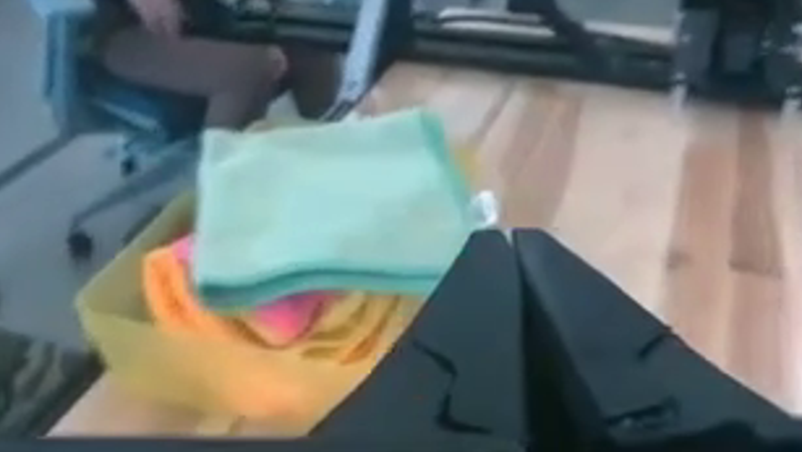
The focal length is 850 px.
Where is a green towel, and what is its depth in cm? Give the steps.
Pixel: (335, 202)
Endpoints: (198, 221), (469, 198)
Span in pixels = sqrt((469 - 198)^2 + (221 - 198)^2) = 272 px
True span ≈ 17.0 cm
Distance from the camera = focal length * true span / span in pixels = 850 * 17.0 / 272 = 53.1 cm
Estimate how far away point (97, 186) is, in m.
2.379
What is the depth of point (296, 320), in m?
0.485
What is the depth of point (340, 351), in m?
0.483
